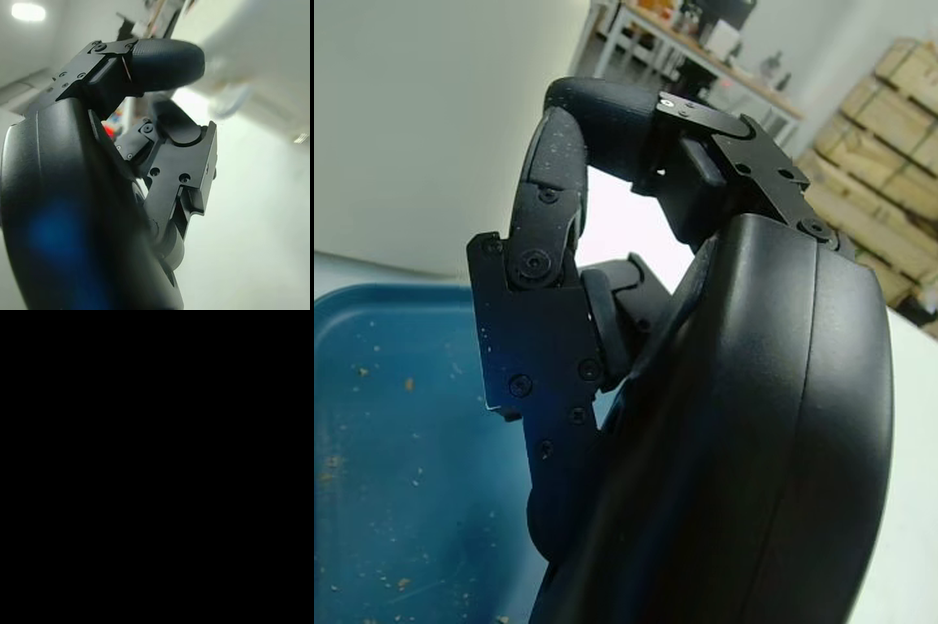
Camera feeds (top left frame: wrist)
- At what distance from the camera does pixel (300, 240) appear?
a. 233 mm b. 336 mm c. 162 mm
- c
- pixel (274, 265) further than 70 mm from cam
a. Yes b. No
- a
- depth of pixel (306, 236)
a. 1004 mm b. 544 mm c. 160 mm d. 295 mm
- c
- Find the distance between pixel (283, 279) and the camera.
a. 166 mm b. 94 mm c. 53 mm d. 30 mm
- a
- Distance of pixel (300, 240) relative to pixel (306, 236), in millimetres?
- 6 mm.
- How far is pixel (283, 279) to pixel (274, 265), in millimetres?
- 12 mm.
